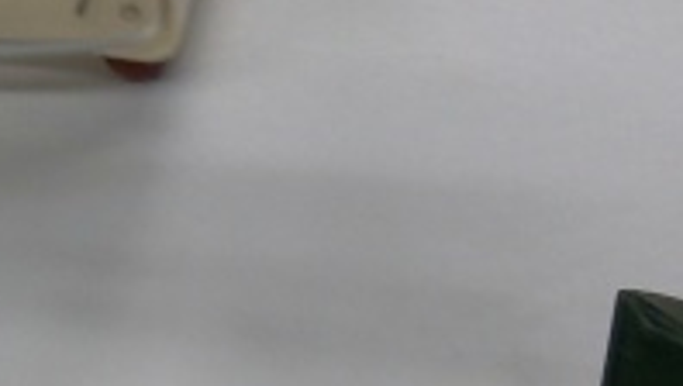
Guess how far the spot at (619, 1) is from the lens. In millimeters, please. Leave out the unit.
210

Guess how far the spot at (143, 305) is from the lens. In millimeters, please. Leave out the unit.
151

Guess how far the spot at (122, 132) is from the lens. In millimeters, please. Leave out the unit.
180

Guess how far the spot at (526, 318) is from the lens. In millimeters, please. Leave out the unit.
152

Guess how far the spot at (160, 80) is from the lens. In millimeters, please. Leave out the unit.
191

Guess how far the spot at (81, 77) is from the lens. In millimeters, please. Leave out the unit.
191

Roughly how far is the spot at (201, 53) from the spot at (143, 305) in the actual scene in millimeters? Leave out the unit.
75

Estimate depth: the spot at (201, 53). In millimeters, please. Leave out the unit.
196

